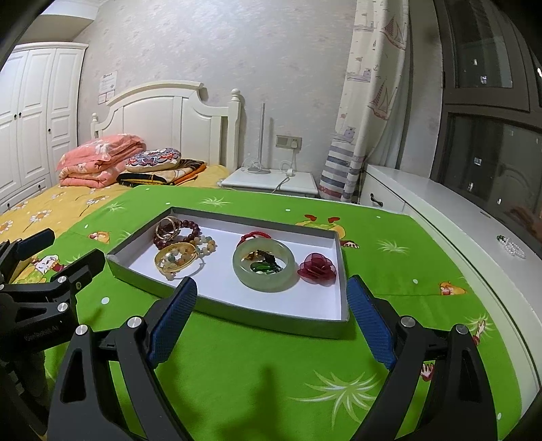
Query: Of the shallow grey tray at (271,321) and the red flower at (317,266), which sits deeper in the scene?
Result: The red flower.
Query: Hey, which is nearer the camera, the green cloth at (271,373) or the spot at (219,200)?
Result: The green cloth at (271,373).
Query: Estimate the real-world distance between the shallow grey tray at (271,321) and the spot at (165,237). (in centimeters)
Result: 21.1 centimetres.
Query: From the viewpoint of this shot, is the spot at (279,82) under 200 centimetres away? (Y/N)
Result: Y.
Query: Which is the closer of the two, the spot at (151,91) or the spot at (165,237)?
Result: The spot at (165,237).
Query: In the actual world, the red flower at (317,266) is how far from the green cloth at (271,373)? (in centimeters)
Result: 13.8 centimetres.
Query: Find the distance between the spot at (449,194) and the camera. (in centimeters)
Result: 58.1 centimetres.
